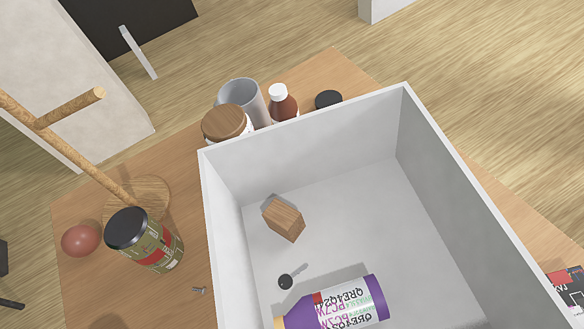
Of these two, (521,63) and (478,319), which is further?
(521,63)

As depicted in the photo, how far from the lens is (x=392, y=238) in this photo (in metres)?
0.510

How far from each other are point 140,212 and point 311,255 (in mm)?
260

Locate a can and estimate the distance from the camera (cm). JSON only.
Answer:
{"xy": [143, 239], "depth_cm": 46.5}

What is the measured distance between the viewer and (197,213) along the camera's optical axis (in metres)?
0.604

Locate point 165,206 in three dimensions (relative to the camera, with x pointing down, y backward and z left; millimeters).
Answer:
(76, -608, 230)

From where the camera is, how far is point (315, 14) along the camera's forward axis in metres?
2.388

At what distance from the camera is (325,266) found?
50.5cm

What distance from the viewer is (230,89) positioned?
0.651 m

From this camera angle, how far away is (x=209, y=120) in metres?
0.540

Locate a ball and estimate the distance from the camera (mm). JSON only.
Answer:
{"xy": [79, 241], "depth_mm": 559}

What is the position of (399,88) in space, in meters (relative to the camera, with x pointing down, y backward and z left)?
(-0.103, -0.455, -0.146)

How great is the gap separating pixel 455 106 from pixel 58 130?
202.3cm

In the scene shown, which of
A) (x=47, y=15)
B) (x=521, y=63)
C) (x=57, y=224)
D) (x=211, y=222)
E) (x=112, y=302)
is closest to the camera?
(x=211, y=222)

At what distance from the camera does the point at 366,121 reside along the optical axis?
492mm

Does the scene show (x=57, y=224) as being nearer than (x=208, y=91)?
Yes

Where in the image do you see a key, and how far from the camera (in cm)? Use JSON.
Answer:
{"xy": [289, 278], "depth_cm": 50.2}

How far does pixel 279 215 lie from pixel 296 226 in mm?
32

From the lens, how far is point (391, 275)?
48.1 centimetres

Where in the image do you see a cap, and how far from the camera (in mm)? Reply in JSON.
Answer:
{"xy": [327, 98], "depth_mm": 678}

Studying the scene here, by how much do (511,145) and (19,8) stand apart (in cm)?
214.1
